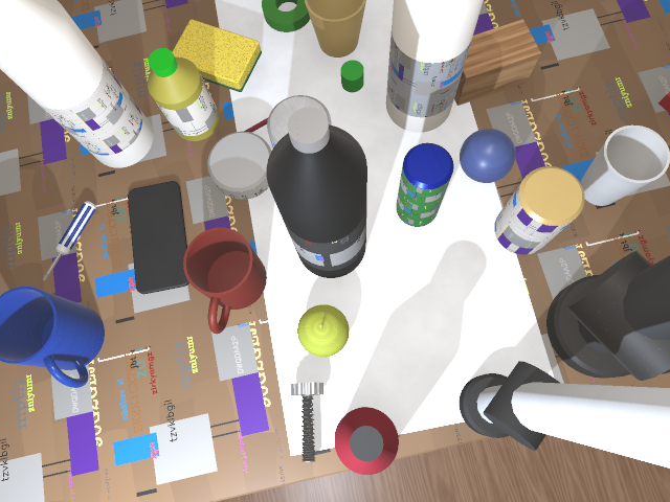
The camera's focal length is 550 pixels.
Prompt: If I'm looking through this camera, how far away is the point at (290, 108)? Don't use digits.
Response: sixty-three centimetres

Prompt: From where this photo was taken, how far away is the bottle @ (366, 440)? Don't use digits.
Response: fifty centimetres

Prompt: What's the depth of the cylinder @ (352, 75) in this frame? Don't use digits.
Response: seventy-three centimetres

Prompt: Determine whether the can @ (539, 209) is positioned at a distance of less than 80 centimetres from the camera.
Response: yes

Prompt: How far off is the cup @ (336, 31) from whoever took this picture? Don't use digits.
Response: seventy-one centimetres

Prompt: Work out how far the point at (144, 231) is from the camera's viewpoint. Don't use digits.
Response: seventy-one centimetres

Prompt: Report the depth value at the point at (151, 58). Don't use digits.
Response: sixty-three centimetres

Prompt: How far does the point at (651, 261) lie from the point of view of this shot? Don't use digits.
Response: sixty-eight centimetres

